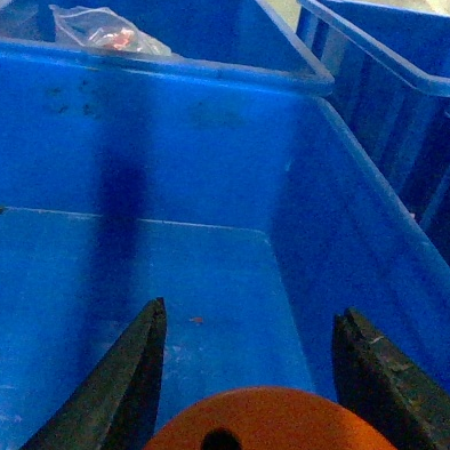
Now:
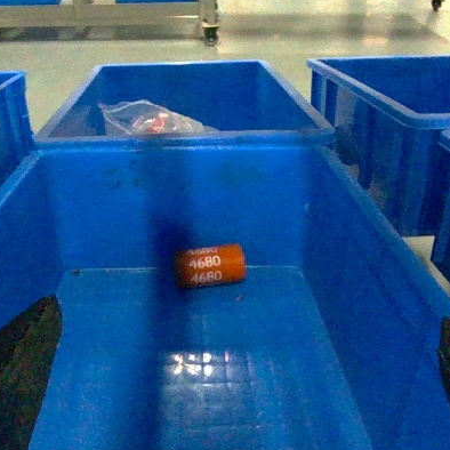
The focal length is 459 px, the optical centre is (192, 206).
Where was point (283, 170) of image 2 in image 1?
[268, 119]
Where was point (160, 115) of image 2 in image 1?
[123, 31]
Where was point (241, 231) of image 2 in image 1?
[206, 184]
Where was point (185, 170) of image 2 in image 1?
[150, 102]
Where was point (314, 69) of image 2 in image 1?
[305, 5]
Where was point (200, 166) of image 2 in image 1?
[169, 99]
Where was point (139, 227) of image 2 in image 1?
[85, 165]
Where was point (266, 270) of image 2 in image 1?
[228, 232]
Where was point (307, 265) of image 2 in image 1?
[277, 233]
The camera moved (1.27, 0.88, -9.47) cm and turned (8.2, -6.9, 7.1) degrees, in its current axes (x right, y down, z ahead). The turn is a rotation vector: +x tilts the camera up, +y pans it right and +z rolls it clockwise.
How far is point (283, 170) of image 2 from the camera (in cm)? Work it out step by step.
In image 1: (268, 119)
Lens distortion: small
Corrected for the turn = (268, 119) rotated by (-8.2, 6.9, -7.1) degrees = (317, 172)
Parallax in x = 317 - 283 = 34 px
Pixels from centre = 317 - 192 = 125 px
Depth = (focal length · move right - pixels from centre · move ahead) / parallax = (459 · 1.27 - 125 · (-9.47)) / 34 = (582.93 - (-1183.75)) / 34 = 1766.68 / 34 = 52.0 cm
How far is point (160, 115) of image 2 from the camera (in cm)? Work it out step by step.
In image 1: (123, 31)
Lens distortion: small
Corrected for the turn = (123, 31) rotated by (-8.2, 6.9, -7.1) degrees = (164, 110)
Parallax in y = 110 - 115 = -5 px, too small to triangulate
Depth ≈ 74.6 cm
